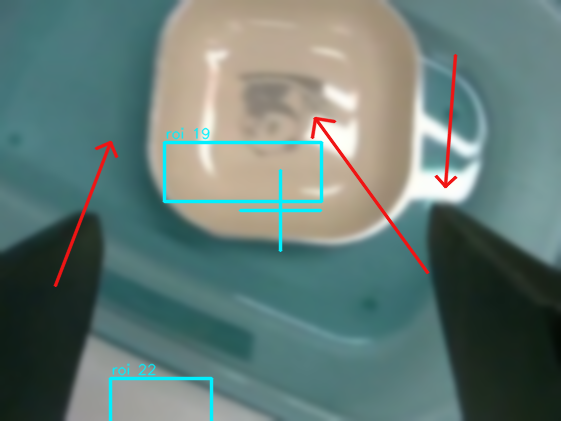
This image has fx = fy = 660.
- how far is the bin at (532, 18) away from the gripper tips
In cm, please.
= 24.4
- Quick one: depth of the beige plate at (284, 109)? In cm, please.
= 37.2
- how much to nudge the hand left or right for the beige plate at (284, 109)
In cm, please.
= 0.5 to the right
